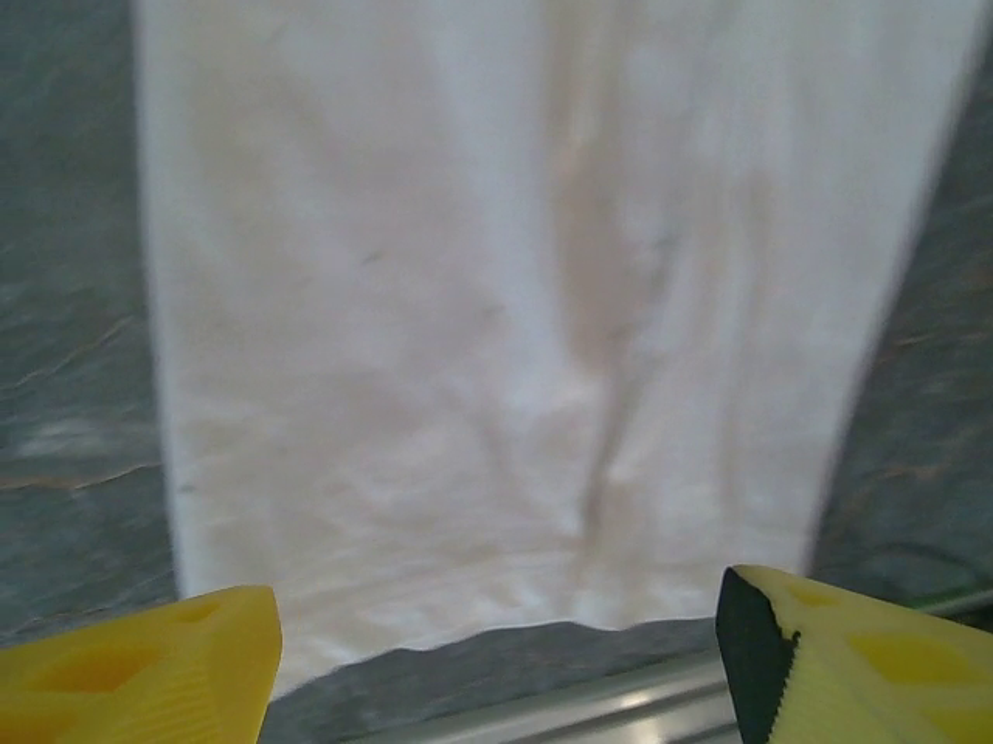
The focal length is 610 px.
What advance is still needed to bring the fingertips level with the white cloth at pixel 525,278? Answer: 10.0 centimetres
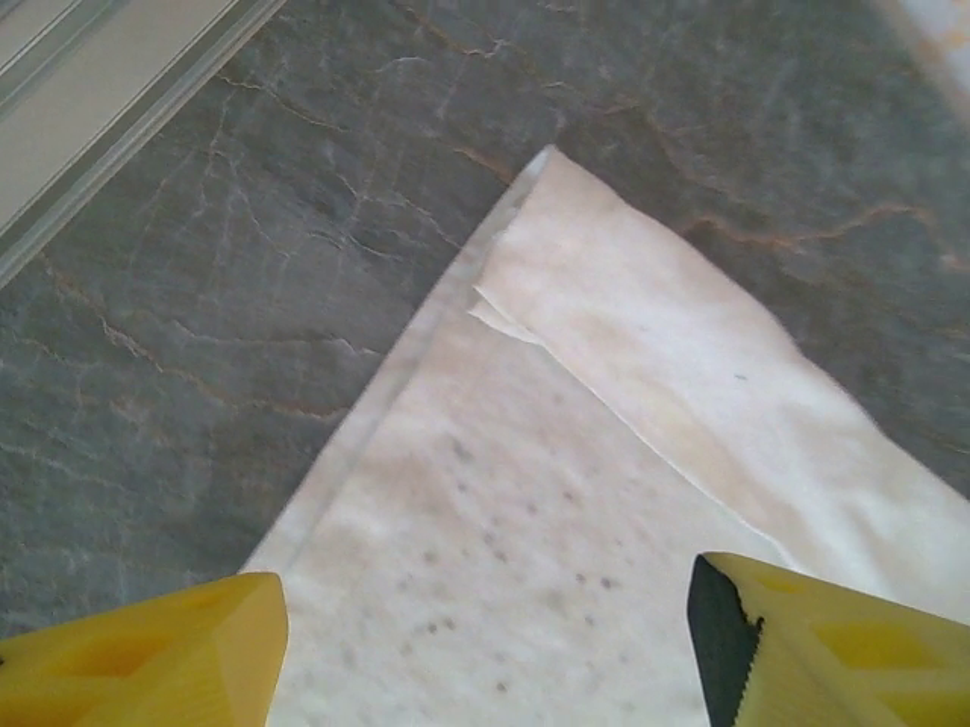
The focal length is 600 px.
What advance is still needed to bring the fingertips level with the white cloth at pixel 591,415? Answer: 11.6 centimetres
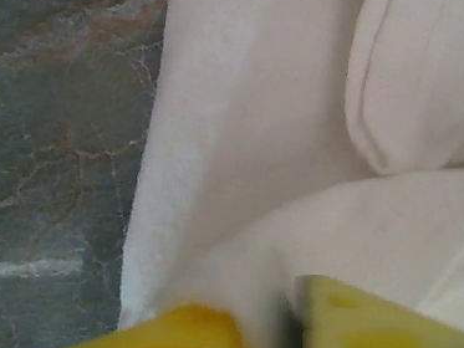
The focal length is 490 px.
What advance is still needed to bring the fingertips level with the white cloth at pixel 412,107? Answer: 5.3 centimetres
